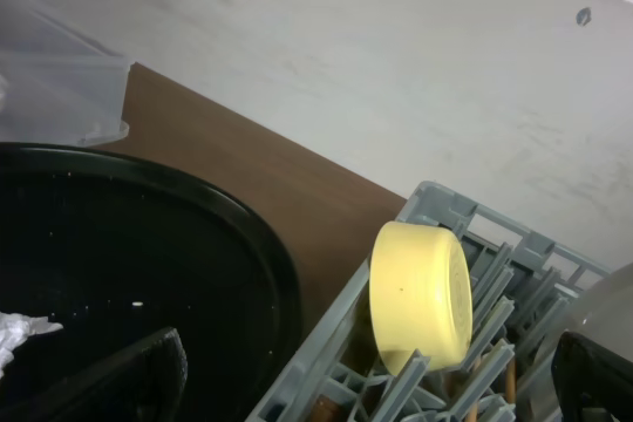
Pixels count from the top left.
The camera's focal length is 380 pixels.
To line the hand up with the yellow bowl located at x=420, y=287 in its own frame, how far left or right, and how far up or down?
right: 0.035 meters, then down: 0.075 meters
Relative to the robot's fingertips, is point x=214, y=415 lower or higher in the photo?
lower
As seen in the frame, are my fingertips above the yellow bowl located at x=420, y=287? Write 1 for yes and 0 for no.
0
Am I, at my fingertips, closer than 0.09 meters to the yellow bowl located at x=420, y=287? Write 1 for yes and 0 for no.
0
